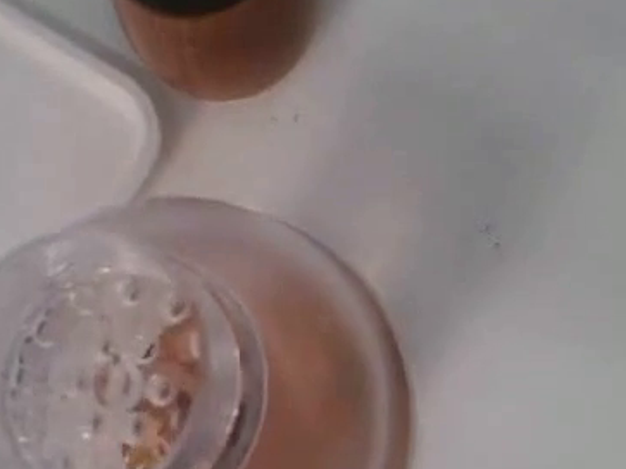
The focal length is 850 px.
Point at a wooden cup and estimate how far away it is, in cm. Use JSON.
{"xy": [216, 6], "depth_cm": 25.2}
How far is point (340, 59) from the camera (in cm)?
32.0
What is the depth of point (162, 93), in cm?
32.8
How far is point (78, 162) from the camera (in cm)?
33.1
